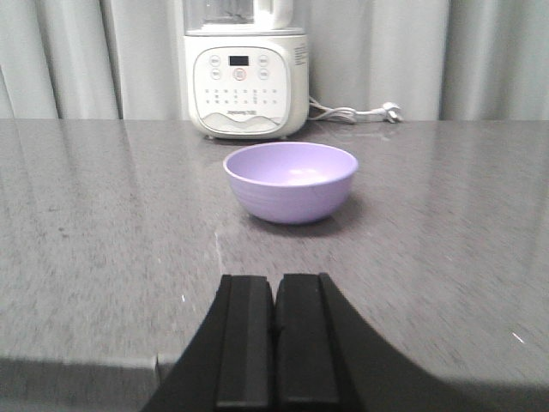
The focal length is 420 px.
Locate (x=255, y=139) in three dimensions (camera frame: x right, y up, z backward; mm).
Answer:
(-33, 86, -692)

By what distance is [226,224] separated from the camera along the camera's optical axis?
16.90 inches

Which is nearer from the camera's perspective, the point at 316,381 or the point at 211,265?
the point at 316,381

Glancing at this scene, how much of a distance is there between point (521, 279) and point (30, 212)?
0.481 m

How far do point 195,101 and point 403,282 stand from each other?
0.459 meters

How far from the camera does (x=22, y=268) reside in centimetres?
36.4

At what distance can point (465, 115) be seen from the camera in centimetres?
82.2

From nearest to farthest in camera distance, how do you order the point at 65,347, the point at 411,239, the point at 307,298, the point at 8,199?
the point at 307,298, the point at 65,347, the point at 411,239, the point at 8,199

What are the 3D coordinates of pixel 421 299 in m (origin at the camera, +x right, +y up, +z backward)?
(0.106, -0.079, -0.311)

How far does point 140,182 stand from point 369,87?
0.490 metres

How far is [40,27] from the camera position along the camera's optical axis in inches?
33.49

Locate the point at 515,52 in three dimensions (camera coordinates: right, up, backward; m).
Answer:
(0.449, 0.260, -0.802)

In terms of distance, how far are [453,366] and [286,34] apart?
523mm

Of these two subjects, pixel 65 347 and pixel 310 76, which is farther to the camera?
pixel 310 76

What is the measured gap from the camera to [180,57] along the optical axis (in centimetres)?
83.8

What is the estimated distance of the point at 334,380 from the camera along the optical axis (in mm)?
76

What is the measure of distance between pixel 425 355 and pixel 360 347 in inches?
8.18

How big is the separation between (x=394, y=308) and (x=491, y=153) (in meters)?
0.422

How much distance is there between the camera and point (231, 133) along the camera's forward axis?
2.209ft

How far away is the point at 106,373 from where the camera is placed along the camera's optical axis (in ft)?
0.874

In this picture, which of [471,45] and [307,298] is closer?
[307,298]

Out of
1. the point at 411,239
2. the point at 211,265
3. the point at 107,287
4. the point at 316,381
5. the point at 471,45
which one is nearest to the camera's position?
the point at 316,381

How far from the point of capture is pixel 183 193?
508mm
